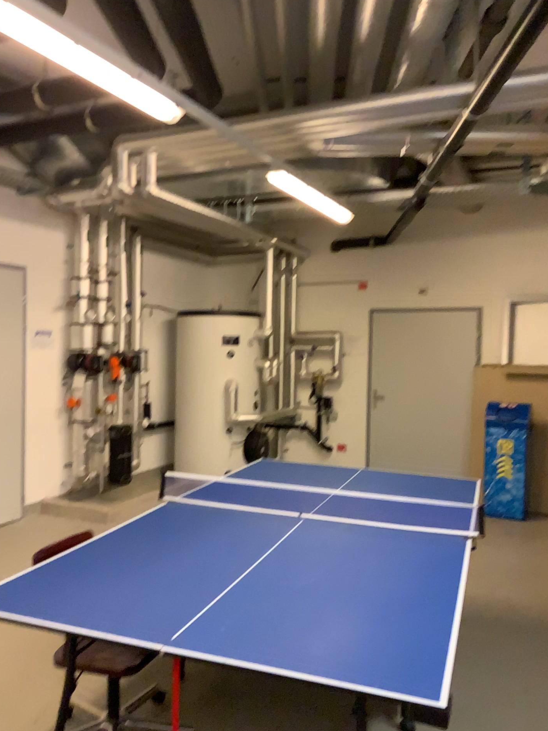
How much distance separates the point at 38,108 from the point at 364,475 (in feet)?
9.82

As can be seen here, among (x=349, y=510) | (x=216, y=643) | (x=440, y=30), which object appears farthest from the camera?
(x=440, y=30)

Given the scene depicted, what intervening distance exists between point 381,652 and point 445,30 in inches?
126

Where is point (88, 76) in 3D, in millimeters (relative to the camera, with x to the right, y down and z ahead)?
(-782, -1214, 2606)

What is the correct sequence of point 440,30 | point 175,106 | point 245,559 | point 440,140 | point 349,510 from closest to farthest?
1. point 245,559
2. point 349,510
3. point 175,106
4. point 440,30
5. point 440,140

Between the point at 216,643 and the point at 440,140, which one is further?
the point at 440,140

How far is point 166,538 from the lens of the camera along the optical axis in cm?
265

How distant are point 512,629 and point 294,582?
1.98 metres

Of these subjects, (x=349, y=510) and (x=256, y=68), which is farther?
(x=256, y=68)

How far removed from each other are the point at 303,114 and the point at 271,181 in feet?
2.02

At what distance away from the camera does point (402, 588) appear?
214cm

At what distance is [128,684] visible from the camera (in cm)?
288

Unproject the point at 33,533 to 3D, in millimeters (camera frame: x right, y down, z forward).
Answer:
(-1894, 1318, 4901)

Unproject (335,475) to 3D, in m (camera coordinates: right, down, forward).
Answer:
(0.30, 0.55, 3.10)

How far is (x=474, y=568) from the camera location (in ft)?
14.8

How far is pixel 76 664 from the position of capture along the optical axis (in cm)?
260

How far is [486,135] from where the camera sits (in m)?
4.16

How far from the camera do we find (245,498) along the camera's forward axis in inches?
122

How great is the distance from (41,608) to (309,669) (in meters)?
0.89

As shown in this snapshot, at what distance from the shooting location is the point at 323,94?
395 centimetres

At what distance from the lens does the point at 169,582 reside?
219 cm

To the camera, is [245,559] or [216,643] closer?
[216,643]

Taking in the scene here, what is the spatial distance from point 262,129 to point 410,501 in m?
2.46
